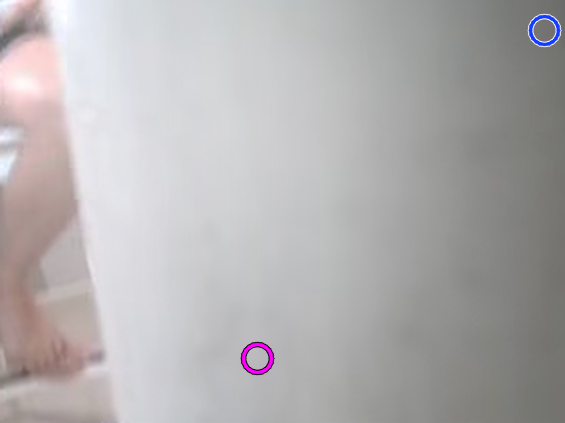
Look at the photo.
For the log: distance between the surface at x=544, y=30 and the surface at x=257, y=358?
~0.026m
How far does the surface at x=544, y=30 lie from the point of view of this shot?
~0.042m
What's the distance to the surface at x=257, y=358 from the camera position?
~0.052m
